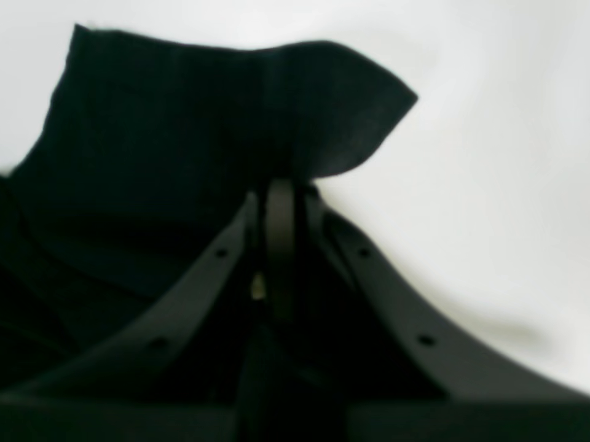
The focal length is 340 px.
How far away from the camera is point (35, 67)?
0.175 m

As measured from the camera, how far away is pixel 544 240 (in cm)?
10.1

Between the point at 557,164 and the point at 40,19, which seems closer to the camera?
the point at 557,164

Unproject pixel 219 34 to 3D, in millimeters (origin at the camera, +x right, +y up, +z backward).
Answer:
(-31, 77, -137)

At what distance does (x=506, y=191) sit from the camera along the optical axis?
105 mm

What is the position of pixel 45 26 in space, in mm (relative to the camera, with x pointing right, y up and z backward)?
(-130, 102, -173)

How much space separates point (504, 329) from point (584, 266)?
2.9 centimetres

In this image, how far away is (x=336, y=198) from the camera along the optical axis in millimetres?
116

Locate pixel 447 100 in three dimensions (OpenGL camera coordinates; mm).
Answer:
(50, 40, -112)

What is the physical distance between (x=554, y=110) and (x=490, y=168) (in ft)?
0.079

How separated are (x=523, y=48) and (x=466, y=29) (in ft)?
0.060

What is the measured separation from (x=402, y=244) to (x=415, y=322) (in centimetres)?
5.6

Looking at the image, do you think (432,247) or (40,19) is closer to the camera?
(432,247)

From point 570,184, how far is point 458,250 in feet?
0.119

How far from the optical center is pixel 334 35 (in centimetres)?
12.3

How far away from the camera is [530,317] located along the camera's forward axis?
0.104 metres

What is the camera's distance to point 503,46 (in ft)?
0.348

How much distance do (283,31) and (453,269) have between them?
0.350 ft

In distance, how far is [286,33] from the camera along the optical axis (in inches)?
5.07

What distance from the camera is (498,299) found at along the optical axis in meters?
0.106

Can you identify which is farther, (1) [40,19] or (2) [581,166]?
(1) [40,19]
